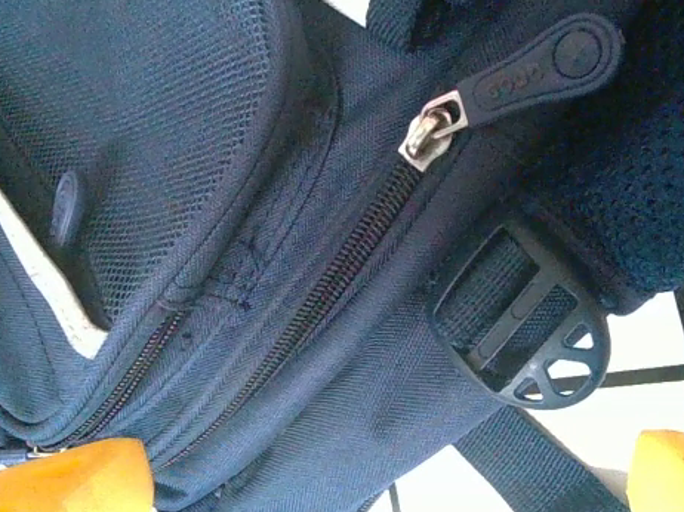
forward gap from the fingertips along the tool axis to the zipper track at pixel (401,179) ... 2.0 inches
finger alignment to the zipper track at pixel (401,179) ... 0.1 inches right / 1.2 inches up
the backpack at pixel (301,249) offset from fingertips ... 0.7 inches left / 0.5 inches up / 2.0 inches forward
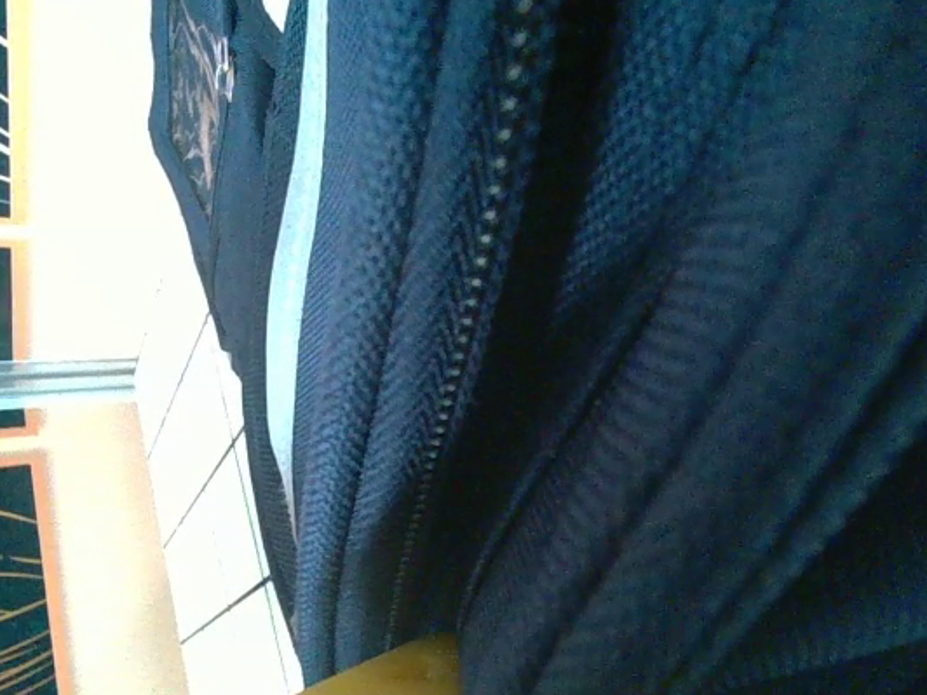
finger alignment to the zipper track at pixel (521,74) ... 0.1 inches right / 2.9 inches up
